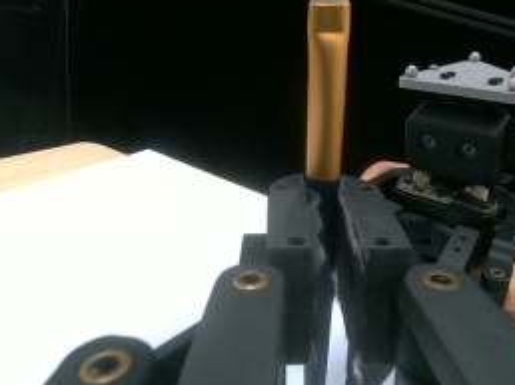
<question>How long is the orange ferrule, as best you can tell? Use centimetres. Round it.</question>
<answer>Roughly 4 cm.</answer>
